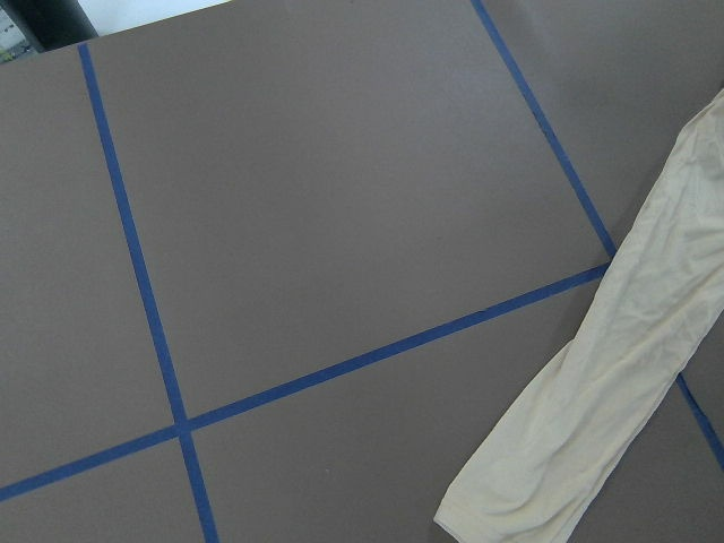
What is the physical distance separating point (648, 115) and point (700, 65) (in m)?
0.091

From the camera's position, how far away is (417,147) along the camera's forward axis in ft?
1.649

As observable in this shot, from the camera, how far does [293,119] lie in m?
0.508

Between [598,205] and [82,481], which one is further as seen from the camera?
[598,205]

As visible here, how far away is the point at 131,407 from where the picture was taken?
42.5 cm

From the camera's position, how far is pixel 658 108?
0.524 metres

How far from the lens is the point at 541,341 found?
0.451 metres

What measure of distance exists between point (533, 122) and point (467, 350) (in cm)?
23.6

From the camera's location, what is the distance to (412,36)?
54.1 cm

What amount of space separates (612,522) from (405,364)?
0.659 feet

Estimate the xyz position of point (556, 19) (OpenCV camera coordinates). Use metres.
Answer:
(0.203, -0.268, 0.552)

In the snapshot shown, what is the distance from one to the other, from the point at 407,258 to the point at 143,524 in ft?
0.984

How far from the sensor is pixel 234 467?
1.359ft

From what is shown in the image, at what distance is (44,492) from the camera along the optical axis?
15.94 inches

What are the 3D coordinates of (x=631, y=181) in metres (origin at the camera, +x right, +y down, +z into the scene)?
(0.255, -0.088, 0.498)

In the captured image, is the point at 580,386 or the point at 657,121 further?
the point at 657,121

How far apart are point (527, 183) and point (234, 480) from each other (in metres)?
0.364

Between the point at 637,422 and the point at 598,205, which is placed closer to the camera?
the point at 637,422

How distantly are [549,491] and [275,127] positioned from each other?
39.8 cm

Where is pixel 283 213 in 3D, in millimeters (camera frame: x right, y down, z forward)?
(-72, -56, 479)

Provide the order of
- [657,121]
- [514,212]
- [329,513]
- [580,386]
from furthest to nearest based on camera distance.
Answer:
[657,121], [514,212], [580,386], [329,513]

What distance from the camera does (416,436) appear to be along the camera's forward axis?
42.5cm

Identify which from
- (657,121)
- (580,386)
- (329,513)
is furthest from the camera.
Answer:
(657,121)
